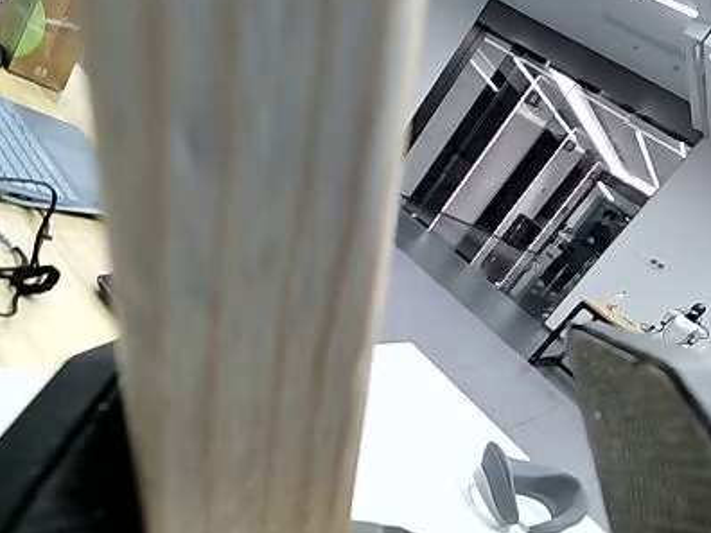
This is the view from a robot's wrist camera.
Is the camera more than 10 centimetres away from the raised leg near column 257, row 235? No
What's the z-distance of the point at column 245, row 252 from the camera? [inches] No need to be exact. Approximately 2 inches
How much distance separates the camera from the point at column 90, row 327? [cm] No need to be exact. Approximately 60 centimetres
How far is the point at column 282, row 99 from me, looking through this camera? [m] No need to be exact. Approximately 0.05 metres
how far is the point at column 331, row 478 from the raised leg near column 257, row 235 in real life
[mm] Approximately 29 millimetres
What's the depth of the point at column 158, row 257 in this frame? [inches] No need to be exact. Approximately 2 inches
